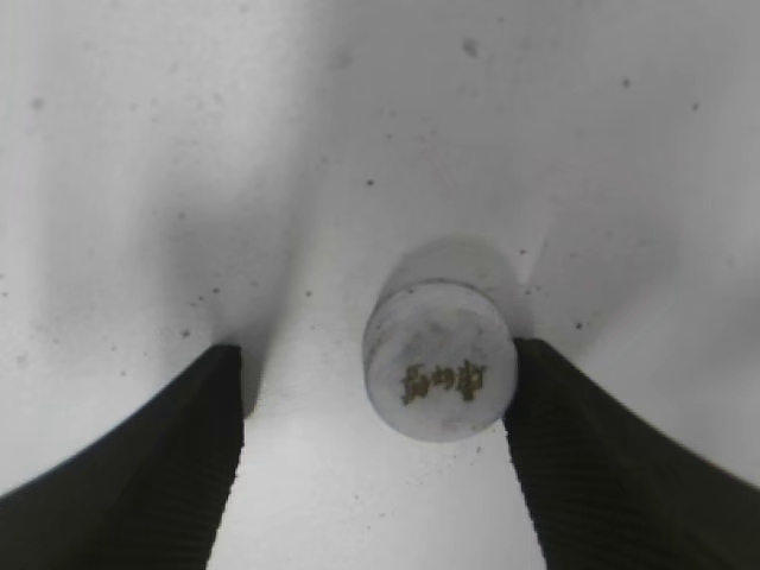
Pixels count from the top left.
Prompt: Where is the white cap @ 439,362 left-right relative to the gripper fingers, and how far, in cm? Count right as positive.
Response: +1

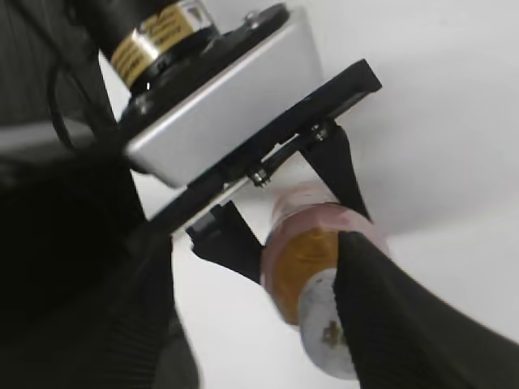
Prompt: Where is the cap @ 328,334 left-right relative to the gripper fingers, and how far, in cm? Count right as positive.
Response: +2

